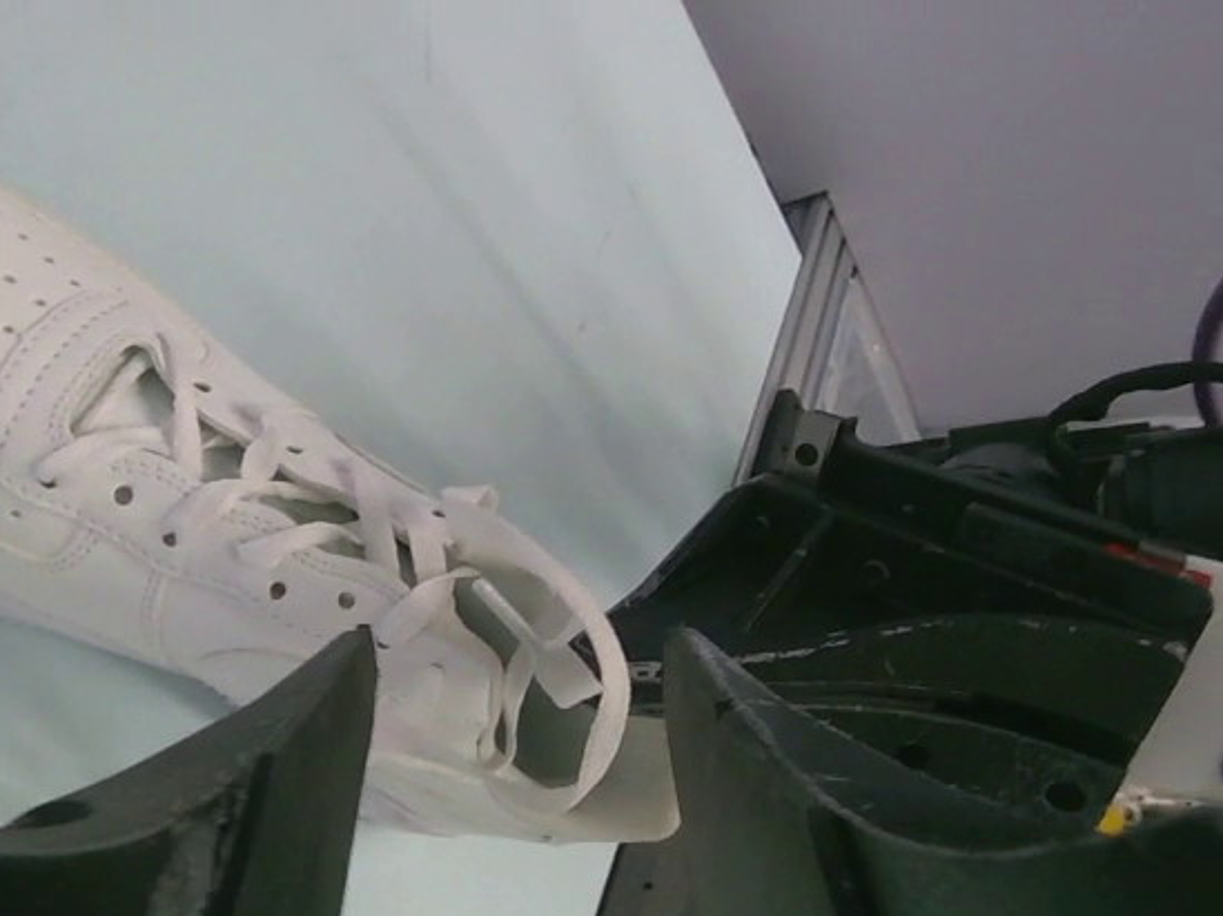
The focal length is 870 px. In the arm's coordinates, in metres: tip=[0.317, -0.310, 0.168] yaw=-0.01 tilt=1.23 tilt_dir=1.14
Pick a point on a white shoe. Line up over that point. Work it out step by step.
White shoe: at (34, 444)
Spot straight below the gripper: (248, 656)
Error right in the image ≈ -0.050 m
Error up in the image ≈ 0.042 m
Image right, in the arm's axes = (cos(yaw), sin(yaw)) = (cos(-0.01), sin(-0.01)) = (1.000, -0.010)
Image up, in the arm's axes = (-sin(yaw), cos(yaw)) = (0.010, 1.000)
Move = error right × image right + error up × image up = -0.050 × (1.000, -0.010) + 0.042 × (0.010, 1.000) = (-0.050, 0.043) m
Target = tip + move = (0.317, -0.310) + (-0.050, 0.043) = (0.267, -0.267) m
Distance to move = √((-0.050)² + 0.043²) = 0.066 m
Lined up before the move (within 0.02 m)? 0.066 ≥ 0.02, so no
